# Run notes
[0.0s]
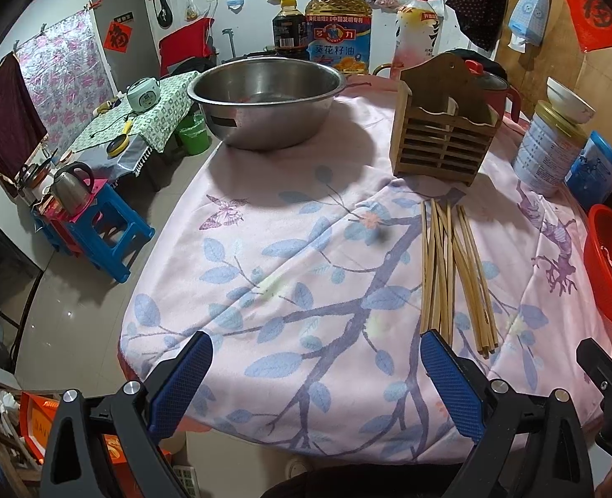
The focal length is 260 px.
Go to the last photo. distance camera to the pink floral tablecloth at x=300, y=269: 28.6 cm
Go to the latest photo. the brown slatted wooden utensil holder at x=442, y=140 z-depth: 30.5 cm
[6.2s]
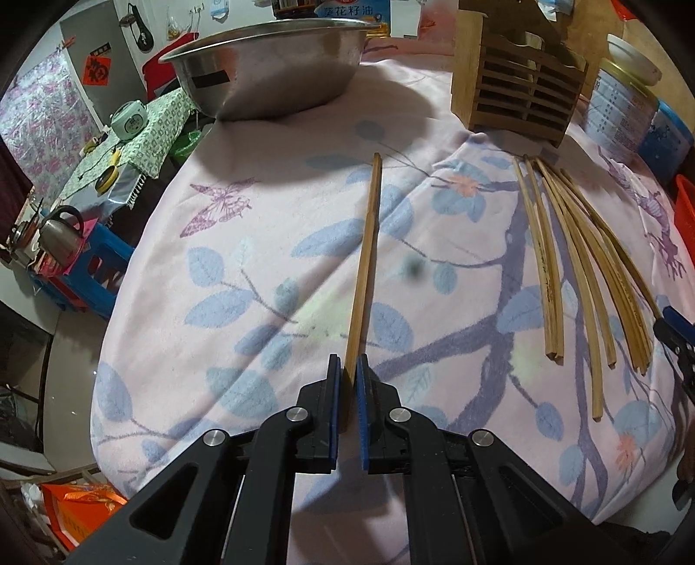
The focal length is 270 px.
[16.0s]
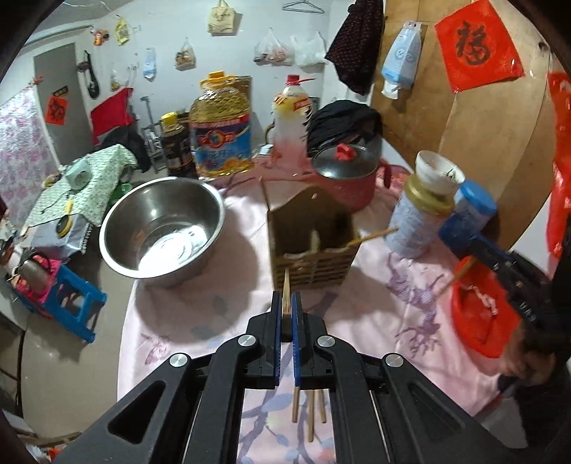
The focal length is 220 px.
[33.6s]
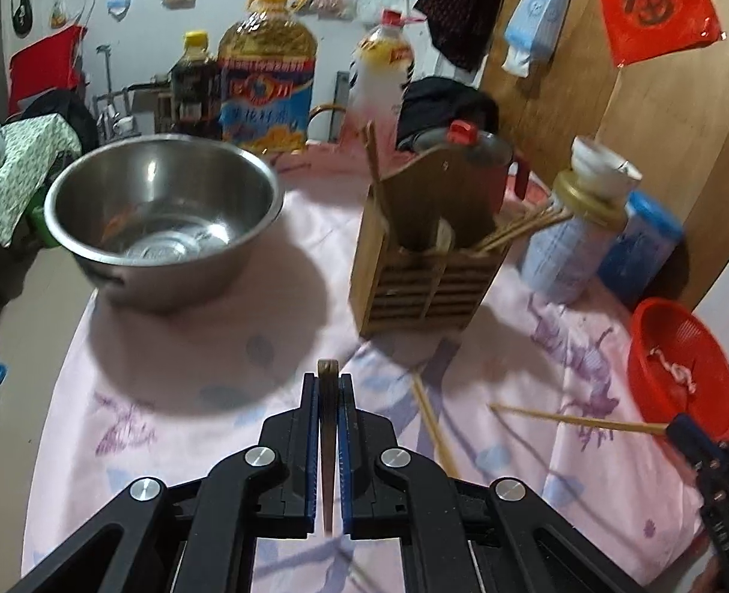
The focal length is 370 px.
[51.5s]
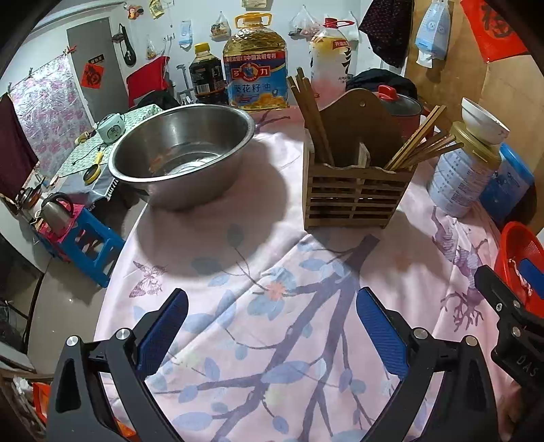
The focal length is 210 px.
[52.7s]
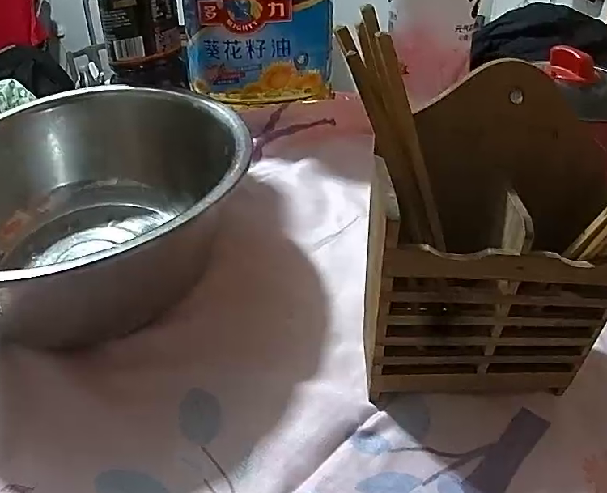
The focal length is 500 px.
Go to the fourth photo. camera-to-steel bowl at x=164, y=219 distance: 45.3 cm
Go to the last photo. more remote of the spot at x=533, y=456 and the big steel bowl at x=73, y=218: The big steel bowl at x=73, y=218
